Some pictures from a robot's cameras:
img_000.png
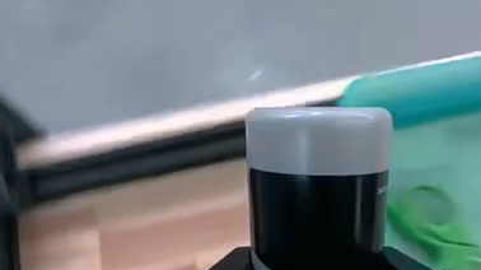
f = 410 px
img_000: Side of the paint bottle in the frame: right.
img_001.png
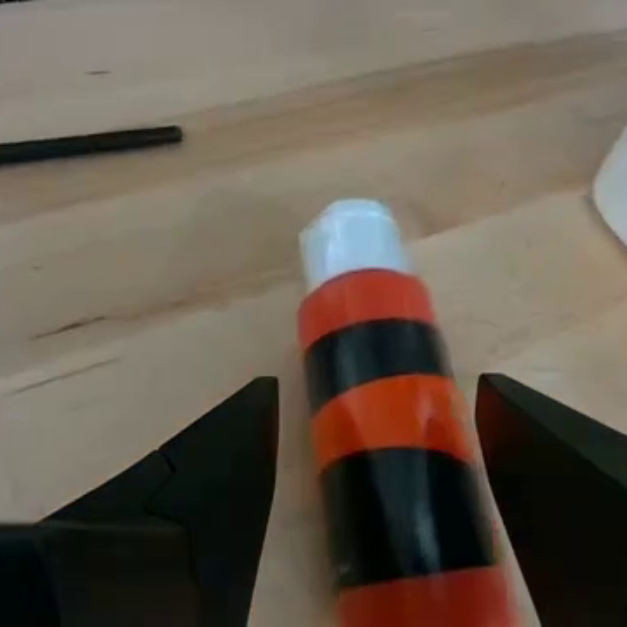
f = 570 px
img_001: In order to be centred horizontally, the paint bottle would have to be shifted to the left.
